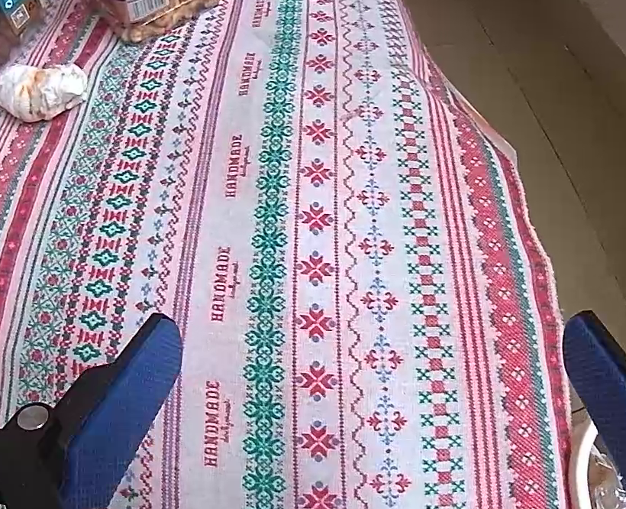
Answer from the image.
Is the spot at <331, 324> set back farther from the camera than the spot at <28, 93>? Write 1 for yes and 0 for no.
Answer: 0
Is the spot at <175, 248> nearer the camera than the spot at <389, 51>, or is it the reverse?
Answer: the spot at <175, 248>
The spot at <418, 431> and the spot at <498, 130>: which one is nearer to the camera?
Answer: The spot at <418, 431>.
Report the depth value at the spot at <372, 484>. Report lengths in cm. Roughly is fine.
Answer: 20 cm.
